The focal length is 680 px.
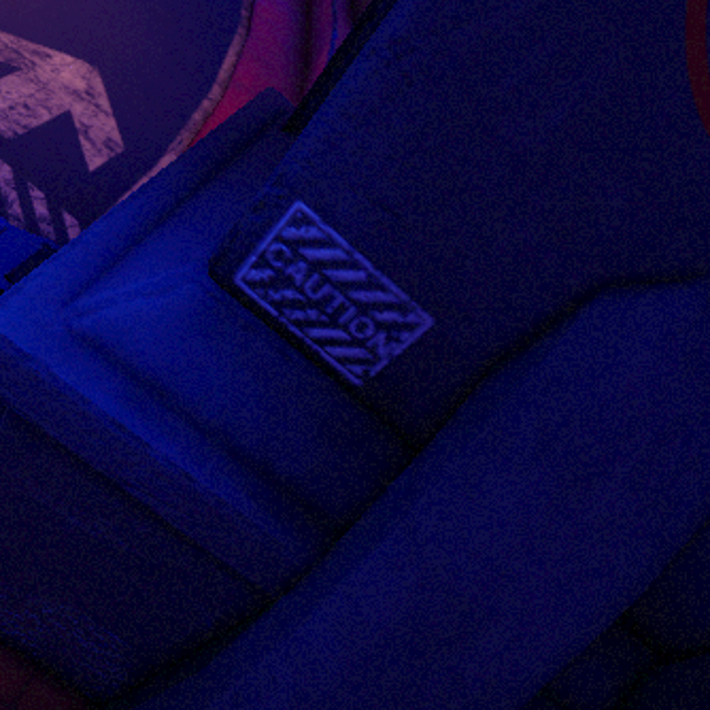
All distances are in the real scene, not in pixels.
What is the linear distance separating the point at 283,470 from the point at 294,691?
117cm

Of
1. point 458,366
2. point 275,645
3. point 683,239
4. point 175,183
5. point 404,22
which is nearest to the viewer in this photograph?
point 404,22

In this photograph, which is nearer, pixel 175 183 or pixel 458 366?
pixel 458 366

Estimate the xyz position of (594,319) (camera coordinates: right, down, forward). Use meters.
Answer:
(1.03, -0.13, 3.15)

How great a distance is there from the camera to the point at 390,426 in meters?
3.92

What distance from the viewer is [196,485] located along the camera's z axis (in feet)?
11.4

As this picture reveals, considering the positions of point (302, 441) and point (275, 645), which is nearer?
point (275, 645)

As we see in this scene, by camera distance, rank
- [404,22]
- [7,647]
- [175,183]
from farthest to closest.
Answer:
[7,647]
[175,183]
[404,22]

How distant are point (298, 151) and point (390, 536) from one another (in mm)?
1793

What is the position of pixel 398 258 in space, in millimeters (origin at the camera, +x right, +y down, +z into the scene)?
(187, -432, 3327)

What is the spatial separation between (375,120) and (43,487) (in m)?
3.12

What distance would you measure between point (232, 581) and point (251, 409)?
140 centimetres

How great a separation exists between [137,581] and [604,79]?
13.4ft

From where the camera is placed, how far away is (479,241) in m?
3.20

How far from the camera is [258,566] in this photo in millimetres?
3729

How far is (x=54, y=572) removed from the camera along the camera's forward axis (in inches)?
192

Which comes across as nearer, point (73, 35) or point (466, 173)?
point (466, 173)

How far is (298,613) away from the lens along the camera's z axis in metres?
3.27

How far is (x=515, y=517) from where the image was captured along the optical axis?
2964 millimetres

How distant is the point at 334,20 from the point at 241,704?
17.7 metres

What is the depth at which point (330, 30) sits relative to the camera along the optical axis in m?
17.8

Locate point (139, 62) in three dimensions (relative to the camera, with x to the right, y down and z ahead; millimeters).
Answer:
(-4288, -5608, 13731)

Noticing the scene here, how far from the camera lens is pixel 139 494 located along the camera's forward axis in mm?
3632
